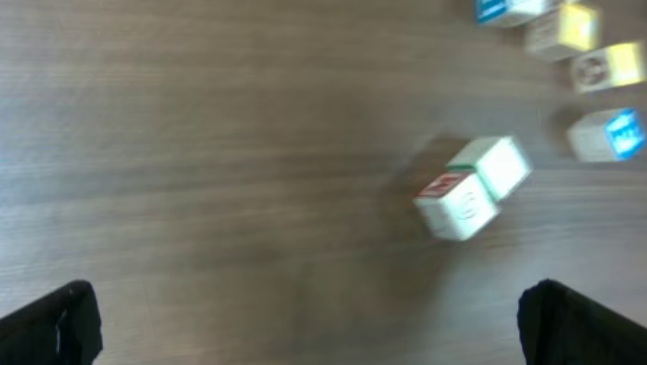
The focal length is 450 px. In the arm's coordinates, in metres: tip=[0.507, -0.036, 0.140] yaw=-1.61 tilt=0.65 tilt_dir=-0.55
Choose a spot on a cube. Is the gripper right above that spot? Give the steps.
Cube: pixel (455, 205)
Spot straight below the gripper: (215, 236)
Offset right in the image ≈ 0.133 m
Offset up in the image ≈ 0.017 m
Image right, in the arm's axes = (cos(yaw), sin(yaw)) = (cos(-1.61), sin(-1.61)) = (-0.039, -0.999)
Image up, in the arm's axes = (-sin(yaw), cos(yaw)) = (0.999, -0.039)
Move = offset right × image right + offset up × image up = 0.133 × (-0.039, -0.999) + 0.017 × (0.999, -0.039) = (0.012, -0.134) m
Goal = tip + move = (0.507, -0.036) + (0.012, -0.134) = (0.519, -0.170) m
Length of the move = √(0.012² + (-0.134)²) = 0.135 m
Lined up (within 0.02 m)? 0.135 ≥ 0.02, so no
